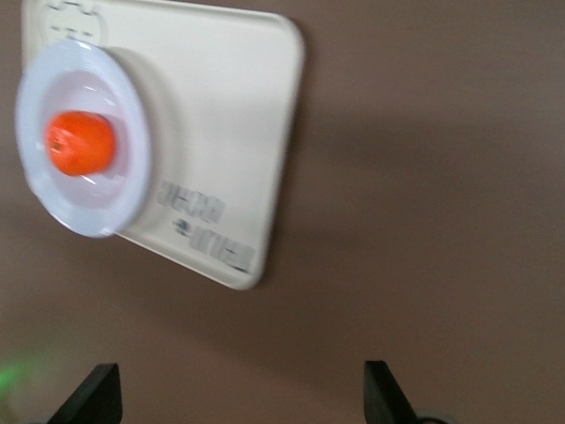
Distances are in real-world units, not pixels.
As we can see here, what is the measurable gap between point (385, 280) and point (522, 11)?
22.2cm

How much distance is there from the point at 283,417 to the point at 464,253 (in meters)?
0.266

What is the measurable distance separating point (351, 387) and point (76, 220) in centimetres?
39.3

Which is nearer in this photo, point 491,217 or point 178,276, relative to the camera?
point 491,217

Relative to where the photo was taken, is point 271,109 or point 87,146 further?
point 87,146

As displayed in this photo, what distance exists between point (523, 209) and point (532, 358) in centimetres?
11.7

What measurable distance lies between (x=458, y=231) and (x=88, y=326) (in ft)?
1.667

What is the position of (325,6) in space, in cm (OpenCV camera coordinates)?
(3.5, -16.7, 33.9)

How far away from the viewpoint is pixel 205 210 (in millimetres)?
439

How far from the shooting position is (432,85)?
0.315m

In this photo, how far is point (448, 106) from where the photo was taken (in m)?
0.312

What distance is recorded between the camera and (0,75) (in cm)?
56.3

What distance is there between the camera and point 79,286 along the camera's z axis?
1.868 feet

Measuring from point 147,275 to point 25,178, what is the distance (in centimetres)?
25.5

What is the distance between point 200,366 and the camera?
49.1 cm

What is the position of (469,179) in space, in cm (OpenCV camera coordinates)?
(14.1, -2.4, 31.6)

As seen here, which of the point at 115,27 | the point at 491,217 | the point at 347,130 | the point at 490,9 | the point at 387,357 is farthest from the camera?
the point at 115,27

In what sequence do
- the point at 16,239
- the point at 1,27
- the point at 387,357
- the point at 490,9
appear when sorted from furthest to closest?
the point at 16,239 → the point at 1,27 → the point at 387,357 → the point at 490,9

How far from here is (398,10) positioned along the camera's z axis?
1.032 feet

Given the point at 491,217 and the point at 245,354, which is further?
the point at 245,354

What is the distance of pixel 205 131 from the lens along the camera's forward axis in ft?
1.374

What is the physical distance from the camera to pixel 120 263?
521mm

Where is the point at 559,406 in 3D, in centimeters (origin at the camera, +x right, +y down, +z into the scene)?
(21.2, 14.9, 31.8)
